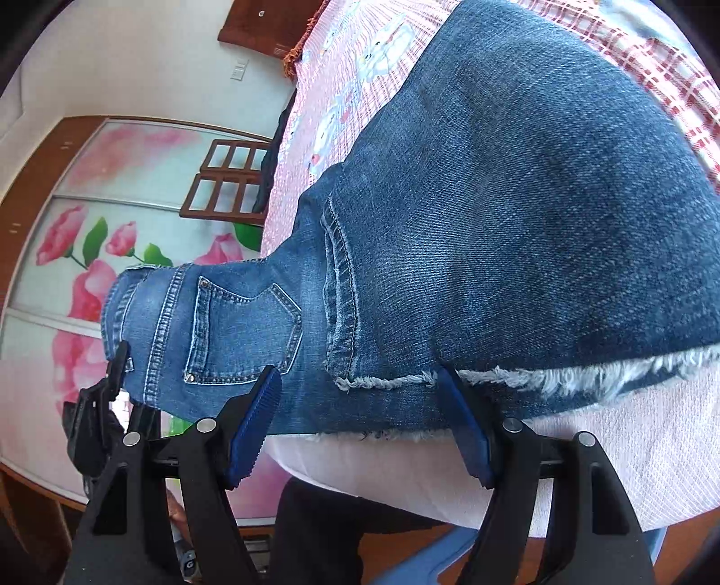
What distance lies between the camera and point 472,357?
0.098 m

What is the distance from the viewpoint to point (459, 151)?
0.097 meters

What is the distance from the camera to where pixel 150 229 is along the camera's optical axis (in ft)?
4.139

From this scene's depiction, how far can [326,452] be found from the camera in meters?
0.229

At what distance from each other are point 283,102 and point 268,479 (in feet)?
8.035

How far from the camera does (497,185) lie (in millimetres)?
84

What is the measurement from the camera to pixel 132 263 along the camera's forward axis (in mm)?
1151

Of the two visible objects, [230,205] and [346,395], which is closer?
[346,395]

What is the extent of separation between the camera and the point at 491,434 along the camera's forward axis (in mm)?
66

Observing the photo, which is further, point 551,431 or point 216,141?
point 216,141

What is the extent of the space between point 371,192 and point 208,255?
1.549 metres

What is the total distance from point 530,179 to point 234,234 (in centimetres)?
173.4

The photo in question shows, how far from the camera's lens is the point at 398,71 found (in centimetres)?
18.8

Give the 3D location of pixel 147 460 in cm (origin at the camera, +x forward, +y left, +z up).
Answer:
(4.9, 5.8, -4.3)

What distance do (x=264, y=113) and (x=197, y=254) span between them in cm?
125.4

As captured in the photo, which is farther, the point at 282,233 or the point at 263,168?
the point at 263,168

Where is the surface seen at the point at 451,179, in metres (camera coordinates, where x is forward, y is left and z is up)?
(0.105, -0.039, 0.052)

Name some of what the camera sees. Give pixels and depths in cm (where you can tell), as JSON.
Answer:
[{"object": "back pocket", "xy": [243, 333]}, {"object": "frayed hem", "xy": [387, 383], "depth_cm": 14.4}, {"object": "white mattress cover", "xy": [630, 450]}, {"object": "blue denim jeans", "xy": [518, 216], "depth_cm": 7.8}]
